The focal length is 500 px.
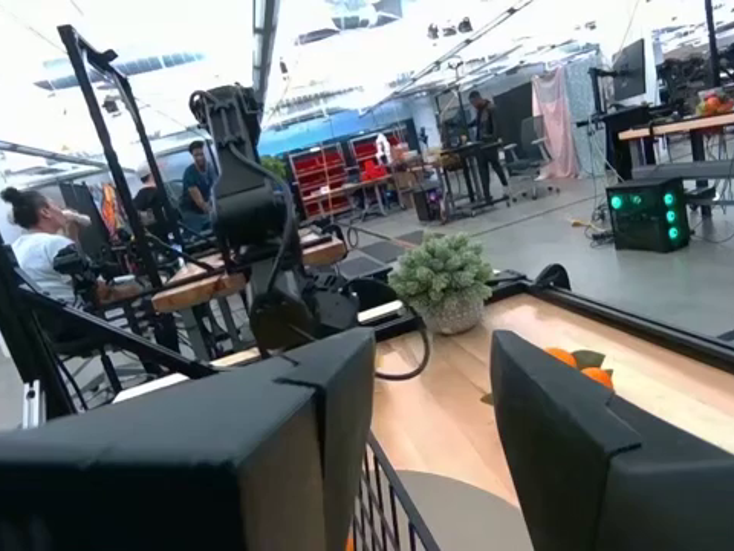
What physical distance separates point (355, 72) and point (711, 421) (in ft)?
18.362

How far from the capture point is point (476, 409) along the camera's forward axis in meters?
0.506

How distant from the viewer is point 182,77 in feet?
16.343

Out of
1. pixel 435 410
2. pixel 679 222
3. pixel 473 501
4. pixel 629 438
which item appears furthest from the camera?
pixel 679 222

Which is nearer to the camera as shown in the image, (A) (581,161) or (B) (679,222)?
(B) (679,222)

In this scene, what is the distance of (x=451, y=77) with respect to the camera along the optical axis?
566.0cm

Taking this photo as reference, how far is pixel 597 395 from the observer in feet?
0.236

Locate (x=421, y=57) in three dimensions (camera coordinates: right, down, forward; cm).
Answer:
(62.7, -249.9, 553.1)

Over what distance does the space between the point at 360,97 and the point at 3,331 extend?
5.258 m

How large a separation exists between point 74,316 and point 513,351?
30.89 inches

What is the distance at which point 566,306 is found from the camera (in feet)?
2.319

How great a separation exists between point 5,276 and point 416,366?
23.49 inches

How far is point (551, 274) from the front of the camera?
0.802 meters

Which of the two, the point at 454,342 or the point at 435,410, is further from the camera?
the point at 454,342

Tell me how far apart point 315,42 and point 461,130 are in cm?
188.6

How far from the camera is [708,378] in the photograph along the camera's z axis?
435 mm

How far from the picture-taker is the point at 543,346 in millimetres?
609

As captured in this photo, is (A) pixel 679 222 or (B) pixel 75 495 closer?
(B) pixel 75 495

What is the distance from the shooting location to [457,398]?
542 millimetres

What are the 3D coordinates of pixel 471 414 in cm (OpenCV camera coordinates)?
(10.9, 14.4, 50.1)

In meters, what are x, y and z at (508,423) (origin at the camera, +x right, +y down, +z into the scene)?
(0.028, 0.029, 0.095)

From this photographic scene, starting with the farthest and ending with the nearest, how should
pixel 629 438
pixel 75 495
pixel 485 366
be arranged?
pixel 485 366 > pixel 629 438 > pixel 75 495

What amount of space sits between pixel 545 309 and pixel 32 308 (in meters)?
0.763
